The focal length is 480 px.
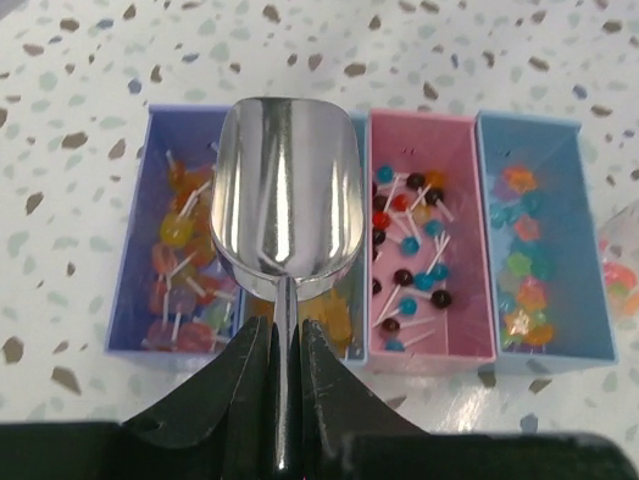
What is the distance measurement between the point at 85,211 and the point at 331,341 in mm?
216

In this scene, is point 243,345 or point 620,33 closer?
point 243,345

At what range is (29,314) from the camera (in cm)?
33.5

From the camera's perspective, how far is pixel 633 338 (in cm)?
35.4

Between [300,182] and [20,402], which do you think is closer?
[300,182]

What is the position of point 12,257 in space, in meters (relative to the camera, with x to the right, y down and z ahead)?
(-0.231, 0.013, 0.351)

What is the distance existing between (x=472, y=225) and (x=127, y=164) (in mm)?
273

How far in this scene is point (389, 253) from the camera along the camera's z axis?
1.185 feet

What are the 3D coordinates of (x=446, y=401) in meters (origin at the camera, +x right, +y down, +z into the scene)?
(0.088, 0.112, 0.329)

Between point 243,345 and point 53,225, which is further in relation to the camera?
point 53,225

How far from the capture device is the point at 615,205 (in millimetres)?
398

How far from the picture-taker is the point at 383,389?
12.96 inches

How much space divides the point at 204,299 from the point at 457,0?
1.267 ft

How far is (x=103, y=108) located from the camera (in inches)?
16.00

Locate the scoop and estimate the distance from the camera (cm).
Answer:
(285,196), 15.7 cm

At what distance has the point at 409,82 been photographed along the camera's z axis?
0.436 meters

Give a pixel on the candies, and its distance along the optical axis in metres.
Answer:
[409, 246], 0.357 metres

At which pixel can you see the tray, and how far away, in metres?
(582, 232), 0.318 metres

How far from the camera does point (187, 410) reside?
7.9cm

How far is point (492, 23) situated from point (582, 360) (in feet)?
1.131
